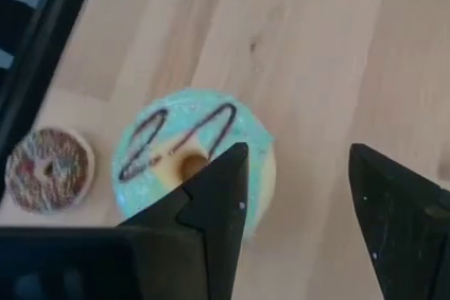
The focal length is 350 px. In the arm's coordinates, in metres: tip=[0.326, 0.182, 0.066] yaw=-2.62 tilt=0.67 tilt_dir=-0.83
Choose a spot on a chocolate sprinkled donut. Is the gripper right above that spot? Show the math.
Chocolate sprinkled donut: at (50, 170)
Where the gripper would land: (310, 187)
Offset right in the picture ~ -0.139 m
Offset up in the picture ~ 0.009 m
Picture right, in the arm's axes = (cos(yaw), sin(yaw)) = (cos(-2.62), sin(-2.62)) = (-0.867, -0.498)
Picture up, in the arm's axes = (-sin(yaw), cos(yaw)) = (0.498, -0.867)
Move = offset right * picture right + offset up * picture up = -0.139 * (-0.867, -0.498) + 0.009 * (0.498, -0.867) = (0.125, 0.061) m
New position = tip + move = (0.326, 0.182) + (0.125, 0.061) = (0.451, 0.243) m
Distance to move = sqrt(0.125**2 + 0.061**2) = 0.139 m
Lined up (within 0.02 m)? 0.139 >= 0.02, so no
